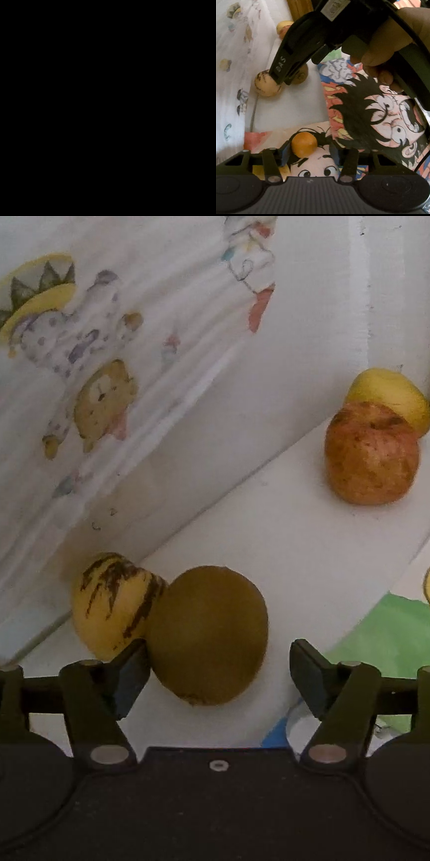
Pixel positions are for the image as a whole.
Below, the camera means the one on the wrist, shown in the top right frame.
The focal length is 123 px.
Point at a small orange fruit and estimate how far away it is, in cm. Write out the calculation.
Position in the image: (304, 147)
Endpoints: (294, 154), (313, 135)
Size in pixels = sqrt((313 - 294)**2 + (154 - 135)**2) = 27 px
Physical size ~ 3.5 cm
Distance = focal length * physical size / size in pixels = 123 * 3.5 / 27 = 15.9 cm
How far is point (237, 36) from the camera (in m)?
0.122
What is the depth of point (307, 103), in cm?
20.7
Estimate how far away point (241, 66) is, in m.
0.143
